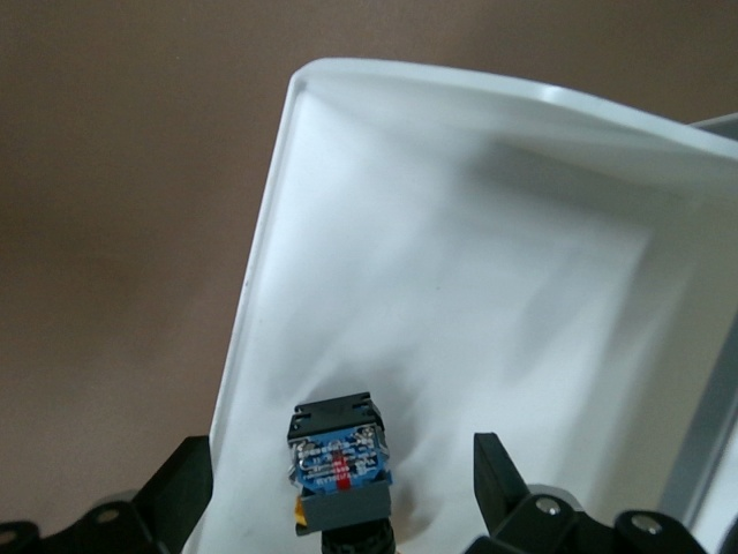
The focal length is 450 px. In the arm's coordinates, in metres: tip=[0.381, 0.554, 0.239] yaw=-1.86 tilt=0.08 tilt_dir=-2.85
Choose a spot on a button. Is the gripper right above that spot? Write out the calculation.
Button: at (340, 461)
Spot straight below the gripper: (342, 423)
Error right in the image ≈ -0.001 m
Error up in the image ≈ -0.013 m
Image right, in the arm's axes = (cos(yaw), sin(yaw)) = (cos(-1.86), sin(-1.86)) = (-0.285, -0.958)
Image up, in the arm's axes = (-sin(yaw), cos(yaw)) = (0.958, -0.285)
Move = error right * image right + error up * image up = -0.001 * (-0.285, -0.958) + (-0.013) * (0.958, -0.285) = (-0.012, 0.005) m
Target = tip + move = (0.381, 0.554) + (-0.012, 0.005) = (0.369, 0.559) m
Length of the move = sqrt((-0.012)^2 + 0.005^2) = 0.013 m
Lined up (within 0.02 m)? 0.013 < 0.02, so yes
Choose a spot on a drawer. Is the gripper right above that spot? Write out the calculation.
Drawer: at (462, 254)
Spot straight below the gripper: (342, 423)
Error right in the image ≈ 0.053 m
Error up in the image ≈ 0.064 m
Image right, in the arm's axes = (cos(yaw), sin(yaw)) = (cos(-1.86), sin(-1.86)) = (-0.285, -0.958)
Image up, in the arm's axes = (-sin(yaw), cos(yaw)) = (0.958, -0.285)
Move = error right * image right + error up * image up = 0.053 * (-0.285, -0.958) + 0.064 * (0.958, -0.285) = (0.046, -0.069) m
Target = tip + move = (0.381, 0.554) + (0.046, -0.069) = (0.427, 0.485) m
Length of the move = sqrt(0.046^2 + (-0.069)^2) = 0.083 m
Lined up (within 0.02 m)? 0.083 >= 0.02, so no
